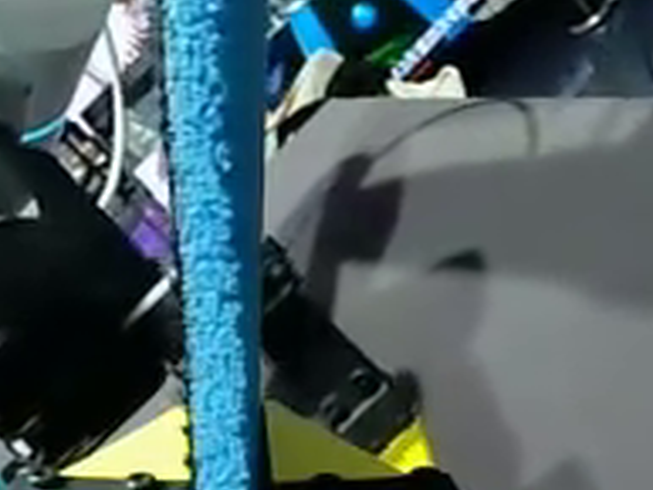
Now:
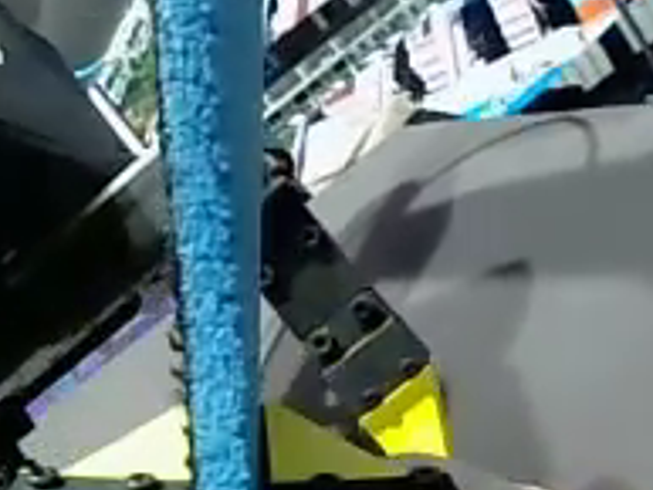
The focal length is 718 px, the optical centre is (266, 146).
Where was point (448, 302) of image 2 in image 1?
[408, 290]
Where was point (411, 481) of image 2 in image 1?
on the gripper
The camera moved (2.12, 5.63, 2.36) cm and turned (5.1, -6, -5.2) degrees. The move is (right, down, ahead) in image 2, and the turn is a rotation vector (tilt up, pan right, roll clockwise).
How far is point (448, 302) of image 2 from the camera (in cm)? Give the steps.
Same point in image 1: (408, 290)
Lens distortion: too large to triangulate
Depth by eye ≈ 42.9 cm
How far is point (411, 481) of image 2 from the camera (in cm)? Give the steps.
Same point in image 1: it moves with the camera, so can't triangulate
Depth by eye ≈ 8.4 cm
